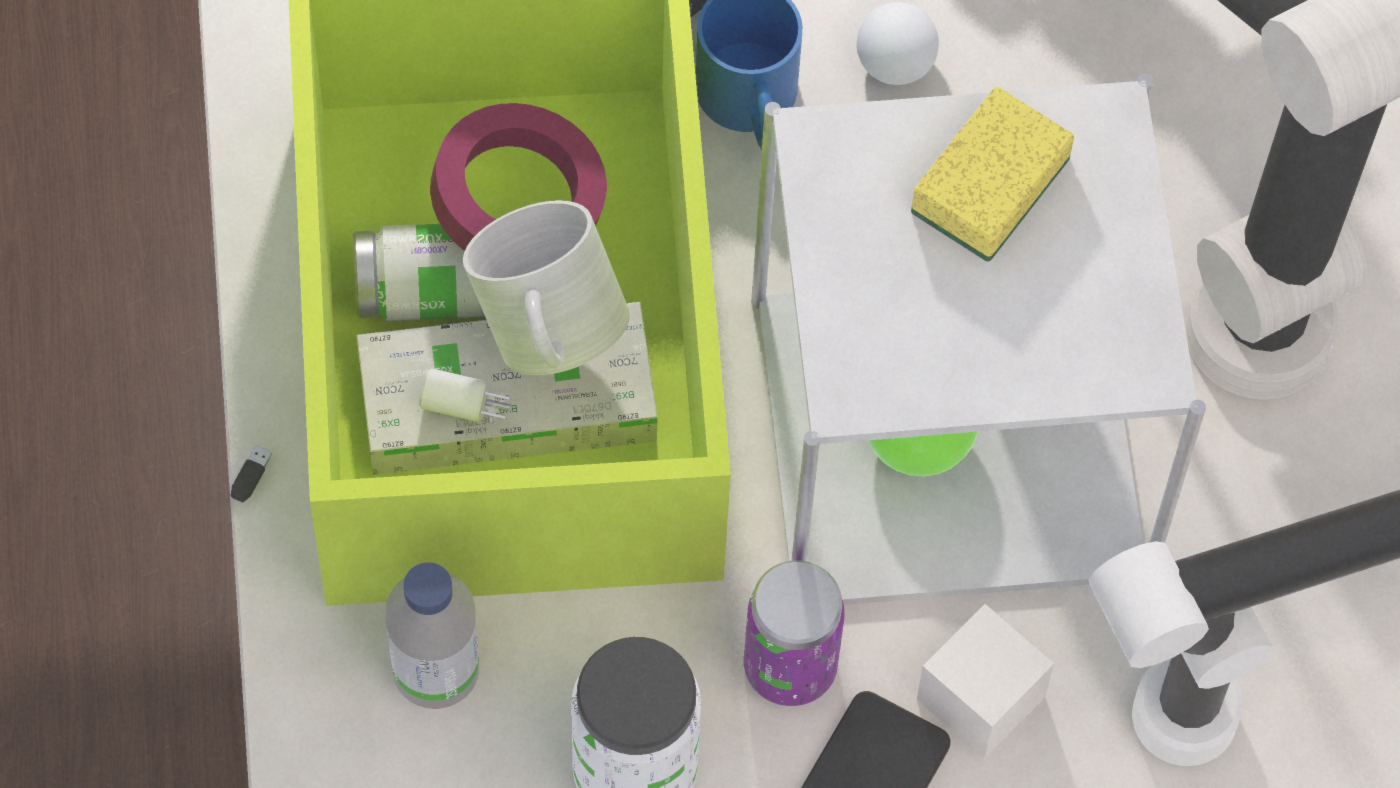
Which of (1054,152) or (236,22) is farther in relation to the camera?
(236,22)

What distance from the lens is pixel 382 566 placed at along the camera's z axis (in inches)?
107.87

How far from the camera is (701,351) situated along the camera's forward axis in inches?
105.79

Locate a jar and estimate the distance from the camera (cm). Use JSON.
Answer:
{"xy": [635, 718], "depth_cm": 261.4}

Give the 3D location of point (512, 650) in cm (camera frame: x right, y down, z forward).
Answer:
(-12.2, 16.7, 278.2)

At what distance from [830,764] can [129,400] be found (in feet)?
3.327

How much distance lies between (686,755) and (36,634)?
0.973 meters

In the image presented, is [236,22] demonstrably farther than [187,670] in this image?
No

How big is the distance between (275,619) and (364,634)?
59mm

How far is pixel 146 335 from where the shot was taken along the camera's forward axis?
3585mm

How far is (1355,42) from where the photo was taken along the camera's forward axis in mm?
2490

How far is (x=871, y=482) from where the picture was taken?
2.827 m

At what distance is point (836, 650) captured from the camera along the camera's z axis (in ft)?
8.913

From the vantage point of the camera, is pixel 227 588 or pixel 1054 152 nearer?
pixel 1054 152

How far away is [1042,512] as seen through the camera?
2820 millimetres

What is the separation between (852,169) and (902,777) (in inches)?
15.77

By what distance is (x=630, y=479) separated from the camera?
8.691ft

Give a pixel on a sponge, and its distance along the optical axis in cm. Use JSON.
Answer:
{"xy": [992, 174], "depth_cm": 259.6}

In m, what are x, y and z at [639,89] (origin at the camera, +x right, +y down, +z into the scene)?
(-0.042, -0.210, 2.954)
